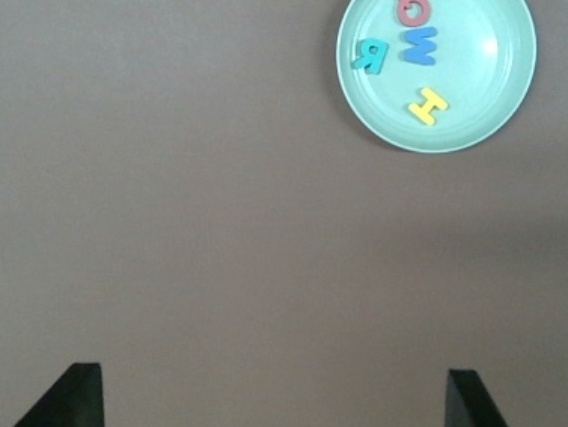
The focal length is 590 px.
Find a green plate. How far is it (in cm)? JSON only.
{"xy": [488, 35], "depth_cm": 59.9}
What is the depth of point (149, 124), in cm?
63.0
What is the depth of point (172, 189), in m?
0.641
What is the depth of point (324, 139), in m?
0.628
